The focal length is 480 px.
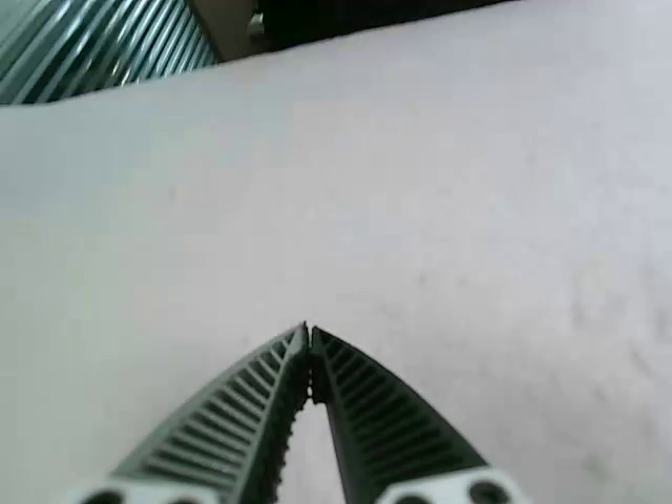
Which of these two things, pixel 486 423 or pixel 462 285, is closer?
pixel 486 423

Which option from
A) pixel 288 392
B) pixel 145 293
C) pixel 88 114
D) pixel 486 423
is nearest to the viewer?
pixel 288 392

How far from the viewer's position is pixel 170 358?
23.3 cm

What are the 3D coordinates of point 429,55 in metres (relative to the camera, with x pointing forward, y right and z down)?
(0.293, 0.064, -0.116)

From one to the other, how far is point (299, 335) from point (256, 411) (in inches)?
1.20

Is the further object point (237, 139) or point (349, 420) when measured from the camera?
point (237, 139)

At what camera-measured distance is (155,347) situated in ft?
0.780

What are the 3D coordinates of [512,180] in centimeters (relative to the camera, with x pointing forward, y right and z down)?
(23.7, 9.3, -3.3)

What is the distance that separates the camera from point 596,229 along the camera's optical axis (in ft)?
0.703

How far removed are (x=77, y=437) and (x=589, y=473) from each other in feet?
0.710

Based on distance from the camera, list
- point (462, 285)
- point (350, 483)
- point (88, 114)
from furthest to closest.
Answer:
point (88, 114)
point (462, 285)
point (350, 483)

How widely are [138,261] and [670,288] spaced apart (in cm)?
25.5

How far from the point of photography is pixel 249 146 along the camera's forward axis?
291 millimetres

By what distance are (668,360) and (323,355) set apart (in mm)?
149

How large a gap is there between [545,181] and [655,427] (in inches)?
4.52

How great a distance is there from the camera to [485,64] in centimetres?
27.7

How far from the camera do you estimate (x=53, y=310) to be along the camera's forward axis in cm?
26.5

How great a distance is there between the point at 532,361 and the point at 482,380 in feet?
0.070

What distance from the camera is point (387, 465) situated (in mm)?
82

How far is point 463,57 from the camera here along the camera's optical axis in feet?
0.934

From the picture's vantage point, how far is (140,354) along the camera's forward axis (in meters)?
0.238

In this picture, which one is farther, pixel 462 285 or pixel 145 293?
pixel 145 293

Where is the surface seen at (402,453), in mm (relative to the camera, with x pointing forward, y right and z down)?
(85, 14, 37)
